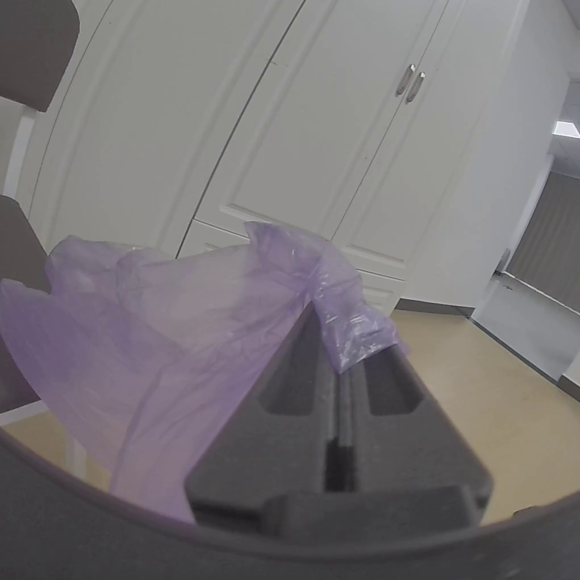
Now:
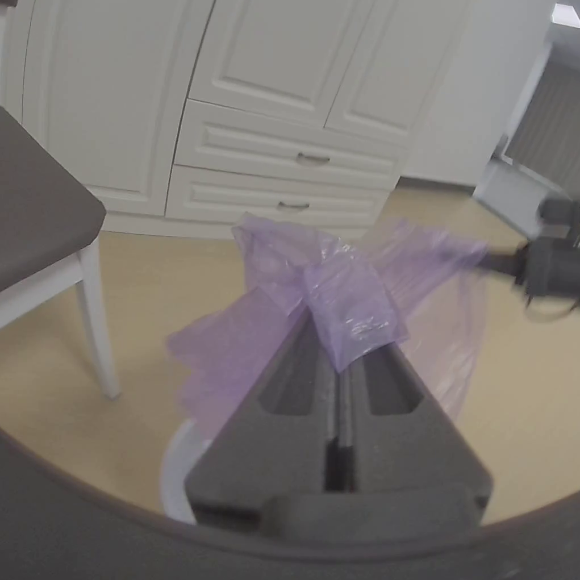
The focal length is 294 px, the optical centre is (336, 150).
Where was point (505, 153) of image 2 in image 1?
[507, 268]
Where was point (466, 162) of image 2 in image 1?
[465, 285]
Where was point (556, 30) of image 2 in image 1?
[557, 143]
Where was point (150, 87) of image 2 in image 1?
[159, 203]
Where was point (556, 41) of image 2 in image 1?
[558, 154]
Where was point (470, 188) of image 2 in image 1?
[468, 310]
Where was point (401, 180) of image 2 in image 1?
[400, 303]
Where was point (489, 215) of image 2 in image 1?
[486, 338]
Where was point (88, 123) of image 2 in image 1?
[94, 223]
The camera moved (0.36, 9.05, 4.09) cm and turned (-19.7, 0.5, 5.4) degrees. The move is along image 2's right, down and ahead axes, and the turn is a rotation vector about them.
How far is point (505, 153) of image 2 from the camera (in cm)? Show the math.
In image 1: (507, 268)
Lens distortion: too large to triangulate
Estimated depth ≈ 575.7 cm
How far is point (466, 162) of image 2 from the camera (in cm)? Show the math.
In image 1: (465, 285)
Lens distortion: too large to triangulate
Estimated depth ≈ 232.4 cm
